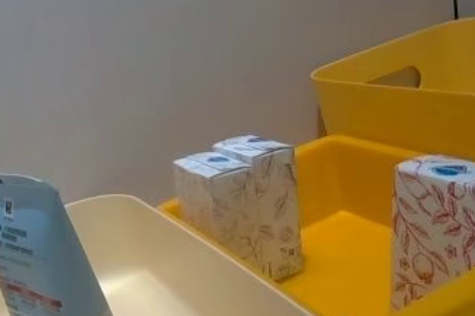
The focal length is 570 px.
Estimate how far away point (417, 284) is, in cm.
31.8
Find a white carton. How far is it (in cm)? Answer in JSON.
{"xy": [272, 163], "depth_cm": 39.2}
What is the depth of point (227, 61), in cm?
49.4
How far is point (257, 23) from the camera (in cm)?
49.4
